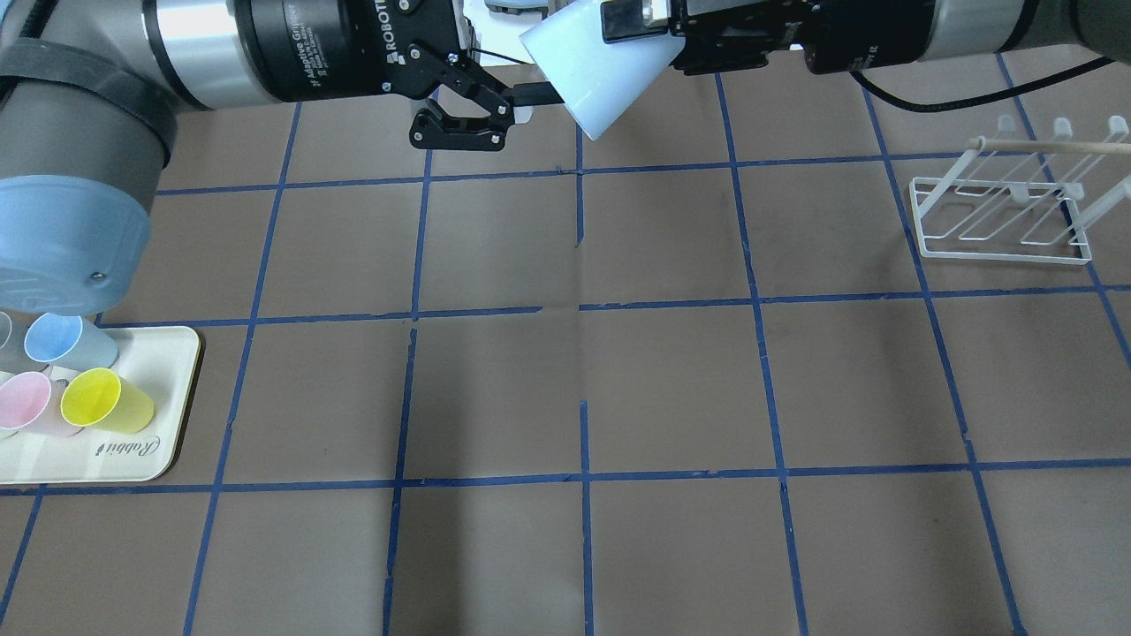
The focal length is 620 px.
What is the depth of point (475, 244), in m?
0.94
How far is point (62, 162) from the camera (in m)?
0.29
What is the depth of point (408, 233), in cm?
95.0
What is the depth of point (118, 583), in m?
0.77
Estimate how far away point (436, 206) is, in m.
0.97
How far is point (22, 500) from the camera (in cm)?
80.8
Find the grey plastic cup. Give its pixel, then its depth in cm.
(15, 358), 83.6 cm
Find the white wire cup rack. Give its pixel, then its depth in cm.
(1036, 208), 89.0 cm
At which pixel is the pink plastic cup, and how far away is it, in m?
(25, 397), 0.821 m
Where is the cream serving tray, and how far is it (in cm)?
(163, 361), 87.9 cm
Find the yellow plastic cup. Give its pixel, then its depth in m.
(102, 399), 0.827 m
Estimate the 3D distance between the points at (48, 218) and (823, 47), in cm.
40.2
